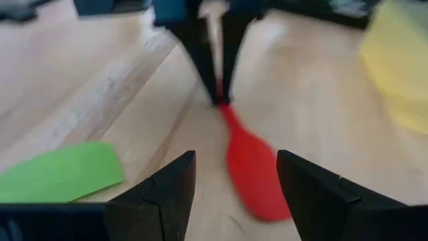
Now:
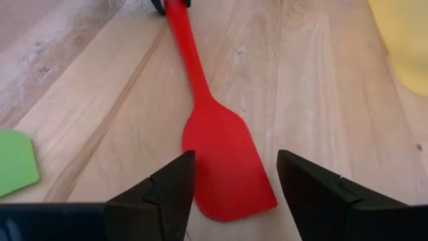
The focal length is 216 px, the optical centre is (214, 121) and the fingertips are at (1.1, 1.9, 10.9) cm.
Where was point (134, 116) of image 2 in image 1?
[186, 140]
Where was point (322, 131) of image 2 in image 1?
[337, 158]
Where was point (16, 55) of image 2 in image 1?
[94, 86]
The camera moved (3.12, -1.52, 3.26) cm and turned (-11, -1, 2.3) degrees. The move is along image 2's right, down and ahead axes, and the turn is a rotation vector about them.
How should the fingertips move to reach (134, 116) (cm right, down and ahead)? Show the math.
Match in image 1: (186, 140)
Lens distortion: small
Without the rotation = (186, 140) rotated by (11, 1, -2.3) degrees = (190, 99)
Parallax in x = 190 - 134 = 56 px
Pixels from centre = 190 - 214 = -24 px
Depth = (focal length × move right - pixels from centre × move ahead) / parallax = (216 × 3.12 - (-24) × 3.26) / 56 = (673.92 - (-78.24)) / 56 = 752.16 / 56 = 13.4 cm
Right of the camera = (x - centre x) × depth / focal length = (134 - 214) × 13.4 / 216 = -5.0 cm
Down from the camera = (y - centre y) × depth / focal length = (116 - 121) × 13.4 / 216 = -0.3 cm
Offset = (right, down, depth) - fingertips = (-5.0, -0.3, 13.4) - (1.1, 1.9, 10.9) = (-6.1, -2.2, 2.5) cm
Between the fingers? no
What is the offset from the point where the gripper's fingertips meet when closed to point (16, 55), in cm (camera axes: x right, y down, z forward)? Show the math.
Match in image 1: (94, 86)
Lens distortion: small
Without the rotation = (94, 86) rotated by (11, 1, -2.3) degrees = (91, 47)
Parallax in x = 91 - 16 = 75 px
Pixels from centre = 91 - 214 = -123 px
Depth = (focal length × move right - pixels from centre × move ahead) / parallax = (216 × 3.12 - (-123) × 3.26) / 75 = (673.92 - (-400.98)) / 75 = 1074.9 / 75 = 14.3 cm
Right of the camera ≈ -13.3 cm
Down from the camera ≈ -4.5 cm
Offset = (right, down, depth) - fingertips = (-13.3, -4.5, 14.3) - (1.1, 1.9, 10.9) = (-14.4, -6.4, 3.4) cm
Between the fingers? no
